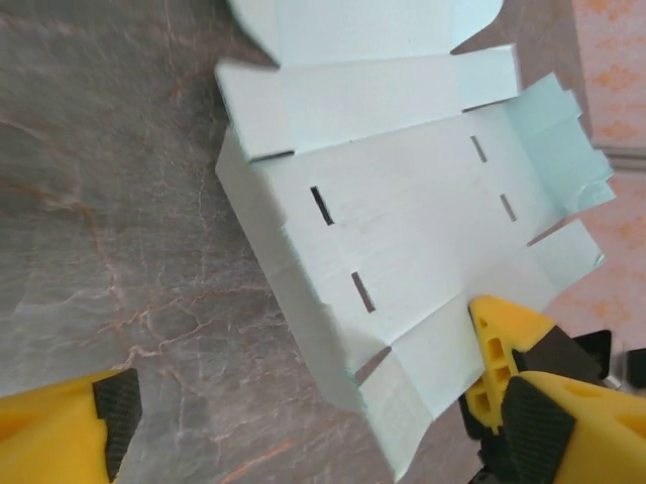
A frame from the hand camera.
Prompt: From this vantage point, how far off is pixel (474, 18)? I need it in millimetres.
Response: 253mm.

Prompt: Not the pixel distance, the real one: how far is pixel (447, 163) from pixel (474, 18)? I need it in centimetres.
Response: 10.0cm.

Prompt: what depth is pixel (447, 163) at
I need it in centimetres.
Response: 23.9cm.

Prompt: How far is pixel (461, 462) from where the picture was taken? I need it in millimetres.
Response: 540mm.

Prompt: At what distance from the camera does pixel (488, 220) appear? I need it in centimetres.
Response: 24.4cm.

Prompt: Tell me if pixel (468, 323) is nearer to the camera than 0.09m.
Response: No.

